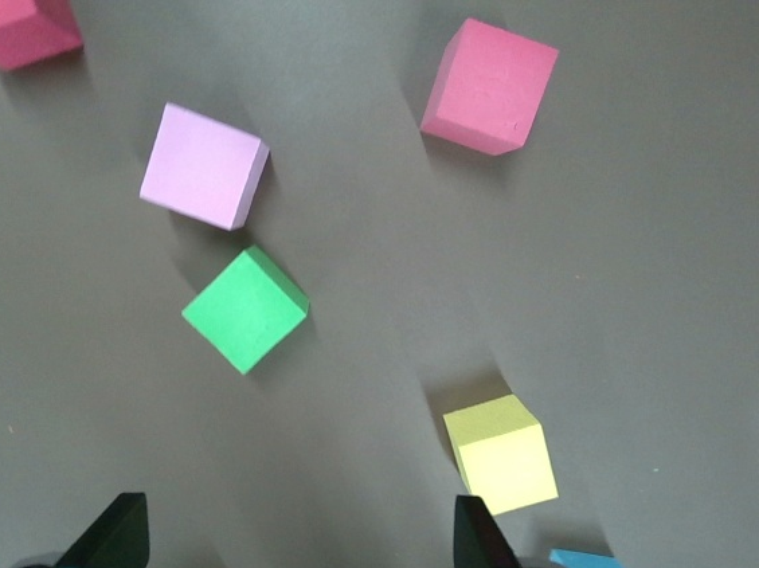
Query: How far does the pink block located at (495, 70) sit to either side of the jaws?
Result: Should be 10.9 centimetres right.
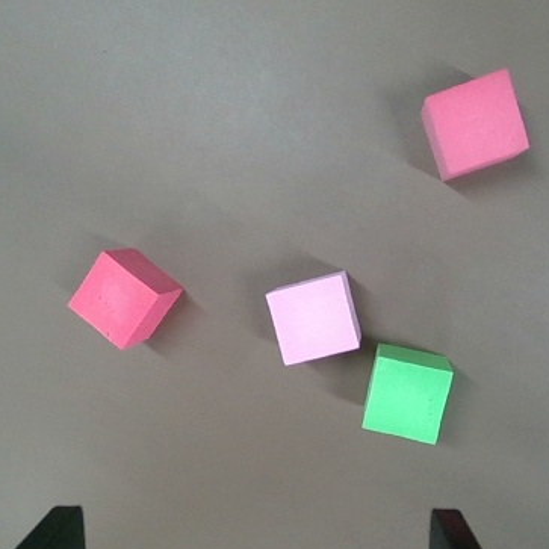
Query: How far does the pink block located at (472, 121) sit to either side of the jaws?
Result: Should be 14.0 centimetres right.
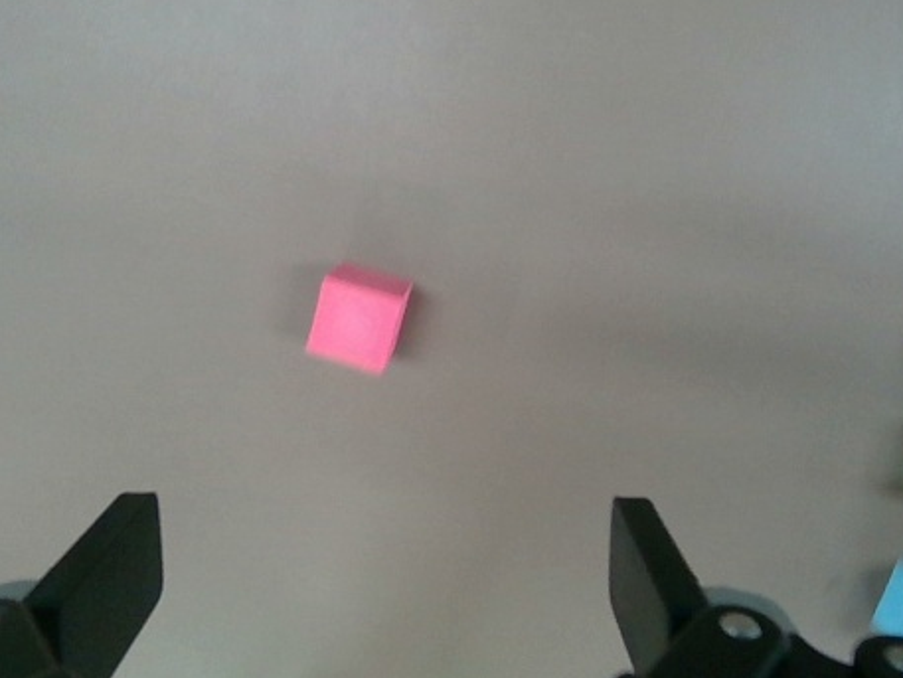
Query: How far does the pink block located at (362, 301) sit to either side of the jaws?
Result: Should be 4.3 centimetres left.
